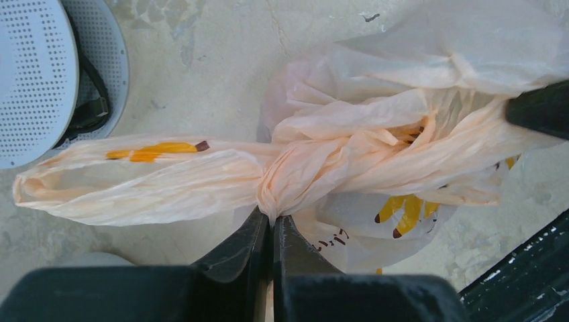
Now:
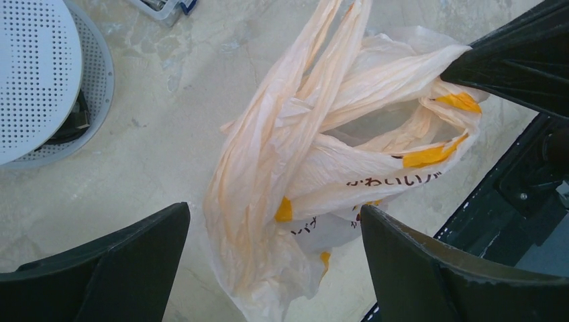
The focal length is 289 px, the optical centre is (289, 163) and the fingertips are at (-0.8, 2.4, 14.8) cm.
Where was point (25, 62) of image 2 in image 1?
[25, 55]
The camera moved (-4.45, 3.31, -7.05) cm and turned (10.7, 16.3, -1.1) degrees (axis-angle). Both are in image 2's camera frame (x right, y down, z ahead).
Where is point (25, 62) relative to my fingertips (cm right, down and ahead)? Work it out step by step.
Same point in image 1: (25, 55)
Lens distortion: small
With the camera's turn undone = (25, 55) rotated by (-10.7, -16.3, 1.1) degrees = (-153, 76)
Disparity in x = -153 - 25 = -178 px
Pixels from centre = -153 - 289 = -442 px
Depth = (focal length * move right - pixels from centre * move ahead) / disparity = (289 * (-4.45) - (-442) * (-7.05)) / (-178) = (-1286.05 - 3116.1) / (-178) = -4402.15 / (-178) = 24.7 cm
Right of the camera ~ -22.8 cm
Down from the camera ~ -8.8 cm
From the fingertips = (right, down, depth) - fingertips = (-22.8, -8.8, 24.7) - (-0.8, 2.4, 14.8) = (-22.0, -11.2, 9.9) cm
Would the fingertips close on that exact spot? no
